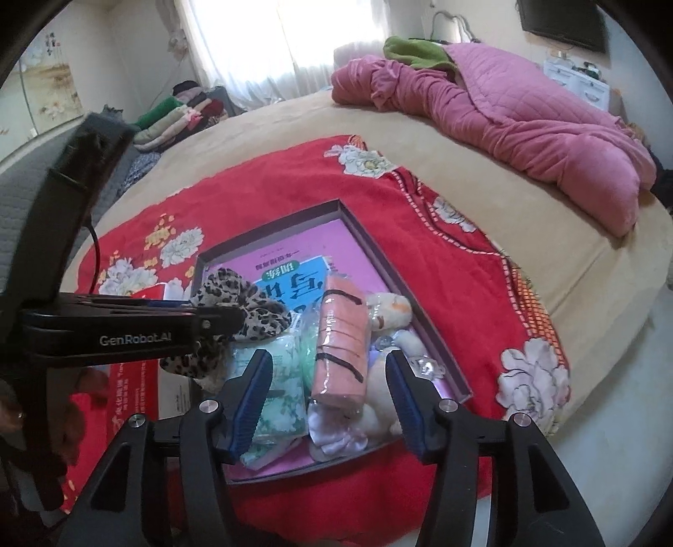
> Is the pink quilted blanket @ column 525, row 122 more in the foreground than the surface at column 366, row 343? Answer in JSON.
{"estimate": false}
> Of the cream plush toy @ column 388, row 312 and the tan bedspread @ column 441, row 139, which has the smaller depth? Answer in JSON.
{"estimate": "cream plush toy"}
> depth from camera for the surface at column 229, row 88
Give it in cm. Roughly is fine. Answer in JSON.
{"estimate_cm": 187}
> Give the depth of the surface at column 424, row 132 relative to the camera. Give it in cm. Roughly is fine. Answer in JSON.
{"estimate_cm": 59}
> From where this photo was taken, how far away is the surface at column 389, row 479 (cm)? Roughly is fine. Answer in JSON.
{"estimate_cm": 16}
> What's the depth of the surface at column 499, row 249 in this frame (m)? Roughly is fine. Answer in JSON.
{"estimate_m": 0.26}
